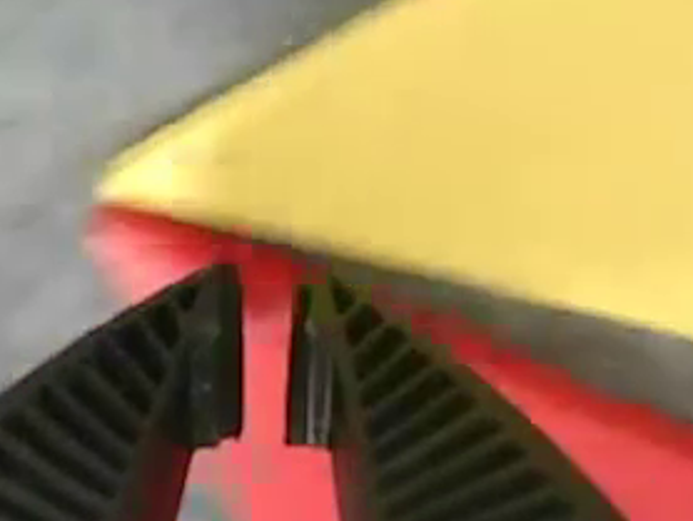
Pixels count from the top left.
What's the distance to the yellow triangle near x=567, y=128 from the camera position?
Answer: ~12.7 cm.
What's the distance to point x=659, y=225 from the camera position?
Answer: ~13.3 cm.
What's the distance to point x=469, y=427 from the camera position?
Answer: ~10.3 cm.
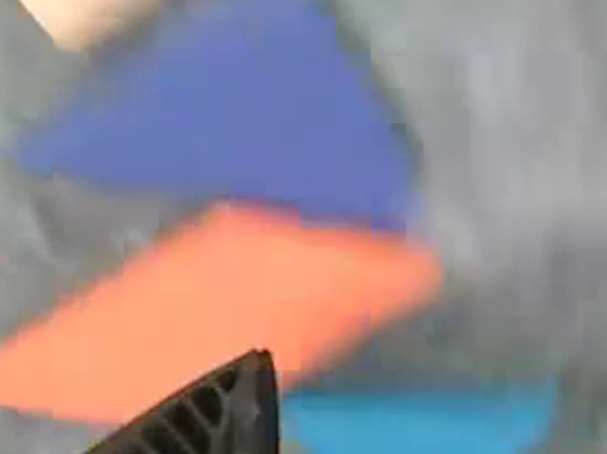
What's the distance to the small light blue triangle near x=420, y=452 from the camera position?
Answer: ~17.3 cm.
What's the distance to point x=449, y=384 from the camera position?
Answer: ~17.8 cm.
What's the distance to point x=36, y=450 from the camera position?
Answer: ~16.7 cm.
